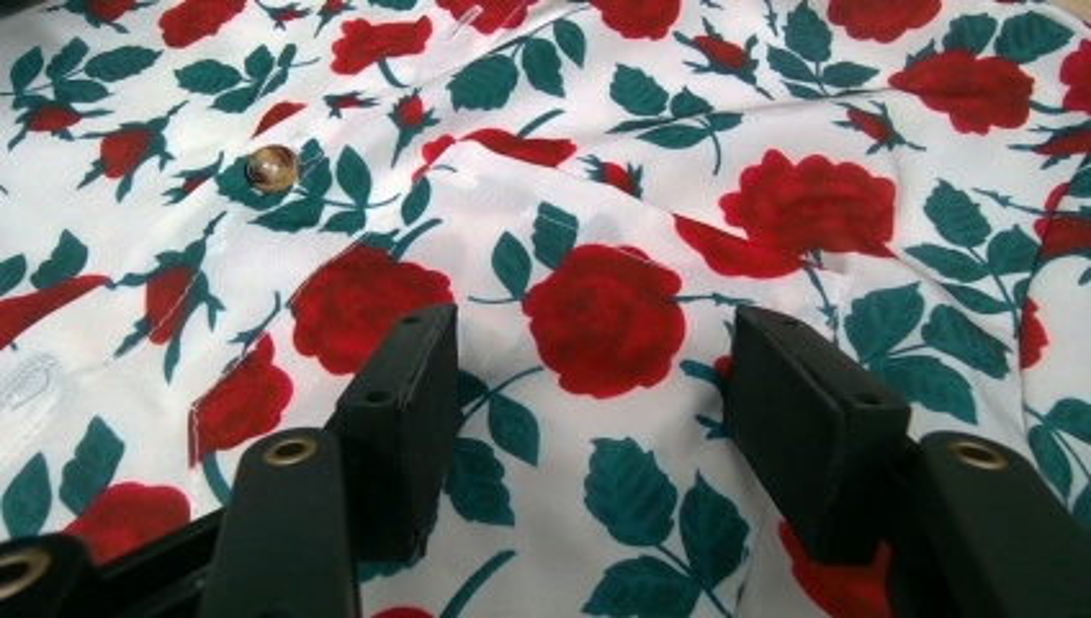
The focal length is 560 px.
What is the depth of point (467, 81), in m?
0.15
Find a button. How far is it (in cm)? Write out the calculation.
Pixel: (271, 166)
Endpoints: (245, 169), (297, 169)
Size in pixels = 297 - 245 = 52 px
Real size ≈ 1.2 cm
Depth = focal length × real size / size in pixels = 560 × 1.2 / 52 = 12.9 cm
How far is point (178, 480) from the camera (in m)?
0.10
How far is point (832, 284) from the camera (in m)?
0.12
